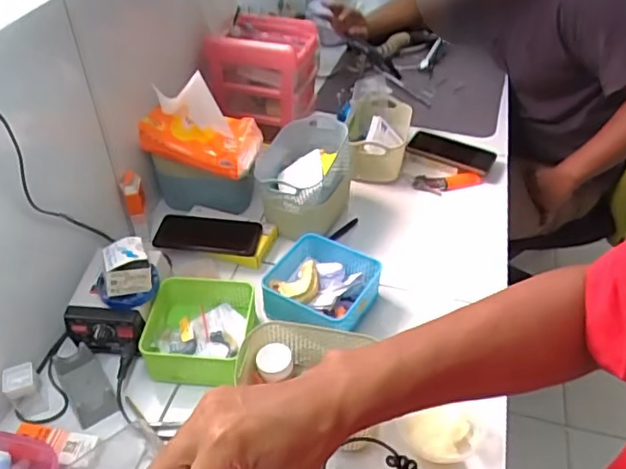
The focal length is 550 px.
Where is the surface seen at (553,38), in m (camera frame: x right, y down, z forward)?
(0.491, -0.403, 1.177)

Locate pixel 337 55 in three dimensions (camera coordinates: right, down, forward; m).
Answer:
(0.062, -0.459, 1.431)

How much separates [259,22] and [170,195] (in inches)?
14.01

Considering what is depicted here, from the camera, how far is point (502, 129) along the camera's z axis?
1.13 metres

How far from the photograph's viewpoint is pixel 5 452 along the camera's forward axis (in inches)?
21.84

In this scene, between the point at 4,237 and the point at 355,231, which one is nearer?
the point at 4,237

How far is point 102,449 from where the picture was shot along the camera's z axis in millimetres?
581

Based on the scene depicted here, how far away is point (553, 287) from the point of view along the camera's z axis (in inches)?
16.41

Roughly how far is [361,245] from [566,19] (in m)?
0.64

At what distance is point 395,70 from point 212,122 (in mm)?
595

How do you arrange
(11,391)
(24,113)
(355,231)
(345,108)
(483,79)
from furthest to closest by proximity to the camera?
1. (483,79)
2. (345,108)
3. (355,231)
4. (24,113)
5. (11,391)

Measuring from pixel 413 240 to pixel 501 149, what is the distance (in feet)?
0.97

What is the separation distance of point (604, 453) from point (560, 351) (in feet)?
2.72

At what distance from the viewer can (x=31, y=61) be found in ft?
2.30

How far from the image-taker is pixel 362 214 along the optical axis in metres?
0.93

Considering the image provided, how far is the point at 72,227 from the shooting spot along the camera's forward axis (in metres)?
0.71

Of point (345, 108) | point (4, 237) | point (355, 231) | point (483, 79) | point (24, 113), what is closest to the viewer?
point (4, 237)

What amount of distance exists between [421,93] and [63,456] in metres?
1.00

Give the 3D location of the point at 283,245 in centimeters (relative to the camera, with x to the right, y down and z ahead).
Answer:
(-4.8, 1.8, 90.1)

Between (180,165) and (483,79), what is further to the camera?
(483,79)

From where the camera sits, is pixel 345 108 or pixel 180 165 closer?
pixel 180 165

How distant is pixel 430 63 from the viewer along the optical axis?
1344 mm

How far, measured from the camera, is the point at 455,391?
39.2 centimetres
